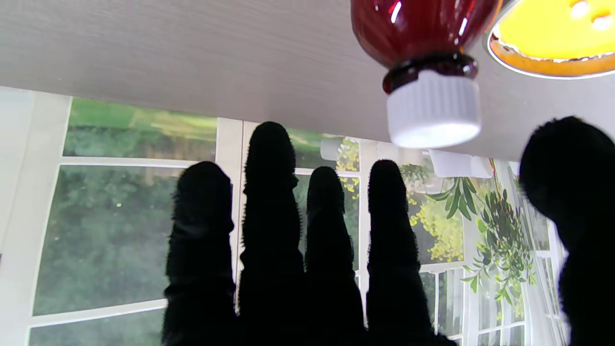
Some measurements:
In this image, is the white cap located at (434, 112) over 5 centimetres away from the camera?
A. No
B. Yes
B
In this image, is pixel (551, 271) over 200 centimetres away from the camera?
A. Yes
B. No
B
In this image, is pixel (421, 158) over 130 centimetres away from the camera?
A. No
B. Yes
A
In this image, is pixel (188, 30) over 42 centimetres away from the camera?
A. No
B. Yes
A
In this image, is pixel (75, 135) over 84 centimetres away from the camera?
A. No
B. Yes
A
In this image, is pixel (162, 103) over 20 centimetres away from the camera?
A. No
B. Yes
B
